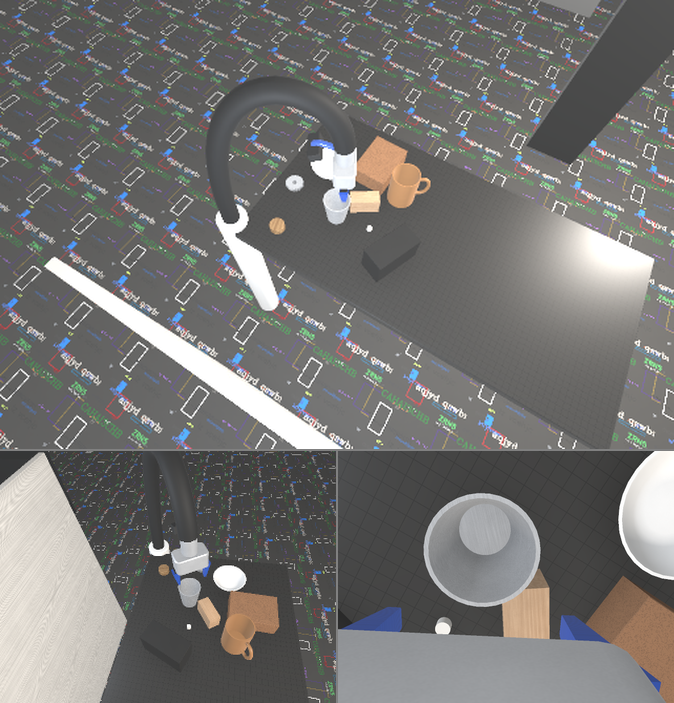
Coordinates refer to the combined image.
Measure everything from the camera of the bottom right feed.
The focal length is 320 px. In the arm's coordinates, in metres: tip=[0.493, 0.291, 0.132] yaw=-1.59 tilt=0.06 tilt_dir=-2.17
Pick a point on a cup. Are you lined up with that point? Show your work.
Cup: at (482, 550)
Where the gripper would land: (486, 550)
Gap right in the image ≈ -0.003 m
Gap up in the image ≈ 0.000 m
Image right, in the arm's axes = (cos(yaw), sin(yaw)) = (cos(-1.59), sin(-1.59)) = (-0.019, -1.000)
Image up, in the arm's axes = (-sin(yaw), cos(yaw)) = (1.000, -0.019)
Move = gap right × image right + gap up × image up = -0.003 × (-0.019, -1.000) + 0.000 × (1.000, -0.019) = (0.000, 0.003) m
New position = tip + move = (0.493, 0.291) + (0.000, 0.003) = (0.493, 0.294) m
Distance to move = √(0.000² + 0.003²) = 0.003 m
Lined up (within 0.02 m)? 0.003 < 0.02, so yes
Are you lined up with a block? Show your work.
Block: at (529, 611)
Where the gripper would land: (486, 550)
Gap right in the image ≈ 0.038 m
Gap up in the image ≈ -0.039 m
Image right, in the arm's axes = (cos(yaw), sin(yaw)) = (cos(-1.59), sin(-1.59)) = (-0.019, -1.000)
Image up, in the arm's axes = (-sin(yaw), cos(yaw)) = (1.000, -0.019)
Move = gap right × image right + gap up × image up = 0.038 × (-0.019, -1.000) + (-0.039) × (1.000, -0.019) = (-0.040, -0.037) m
New position = tip + move = (0.493, 0.291) + (-0.040, -0.037) = (0.453, 0.254) m
Distance to move = √((-0.040)² + (-0.037)²) = 0.054 m
Lined up (within 0.02 m)? 0.054 ≥ 0.02, so no
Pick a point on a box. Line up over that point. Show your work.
Box: at (639, 630)
Where the gripper would land: (486, 550)
Gap right in the image ≈ 0.134 m
Gap up in the image ≈ -0.053 m
Image right, in the arm's axes = (cos(yaw), sin(yaw)) = (cos(-1.59), sin(-1.59)) = (-0.019, -1.000)
Image up, in the arm's axes = (-sin(yaw), cos(yaw)) = (1.000, -0.019)
Move = gap right × image right + gap up × image up = 0.134 × (-0.019, -1.000) + (-0.053) × (1.000, -0.019) = (-0.056, -0.133) m
New position = tip + move = (0.493, 0.291) + (-0.056, -0.133) = (0.437, 0.158) m
Distance to move = √((-0.056)² + (-0.133)²) = 0.144 m
Already lined up (within 0.02 m)? 0.144 ≥ 0.02, so no
